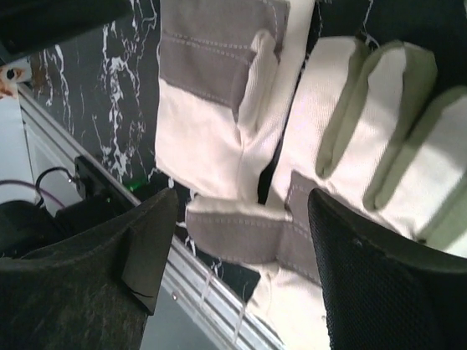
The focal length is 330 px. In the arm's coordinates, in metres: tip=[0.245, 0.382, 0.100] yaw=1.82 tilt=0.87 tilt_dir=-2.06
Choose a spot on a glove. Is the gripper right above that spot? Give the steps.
Glove: pixel (237, 6)
Spot straight below the gripper: (320, 157)
Error right in the image: about -0.065 m
Error up in the image: about 0.088 m
Image right, in the arm's axes = (cos(yaw), sin(yaw)) = (cos(1.82), sin(1.82)) = (-0.247, 0.969)
Image up, in the arm's axes = (-sin(yaw), cos(yaw)) = (-0.969, -0.247)
Move = error right * image right + error up * image up = -0.065 * (-0.247, 0.969) + 0.088 * (-0.969, -0.247) = (-0.069, -0.085) m
Goal = tip + move = (0.245, 0.382) + (-0.069, -0.085) = (0.176, 0.297) m
Length of the move = sqrt((-0.069)^2 + (-0.085)^2) = 0.109 m
Lined up (within 0.02 m)? 0.109 >= 0.02, so no
